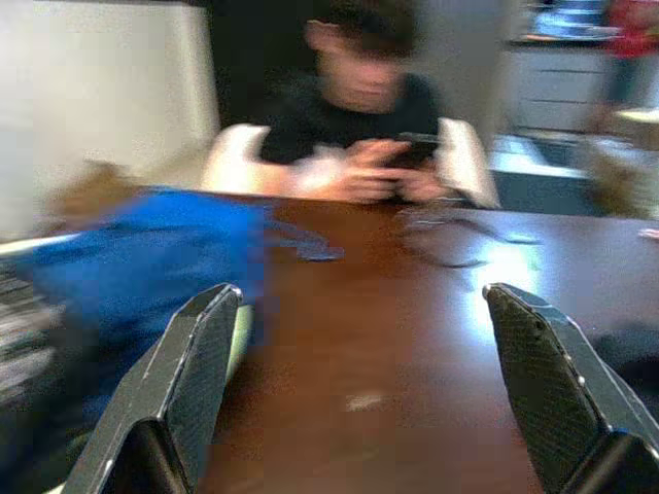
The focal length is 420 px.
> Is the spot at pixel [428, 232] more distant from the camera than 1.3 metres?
No.
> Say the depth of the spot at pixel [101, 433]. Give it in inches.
It's about 2.5 inches away.
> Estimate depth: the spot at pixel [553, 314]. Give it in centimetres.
Close to 8.6 centimetres.
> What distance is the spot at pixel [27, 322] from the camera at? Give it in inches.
Approximately 10.9 inches.
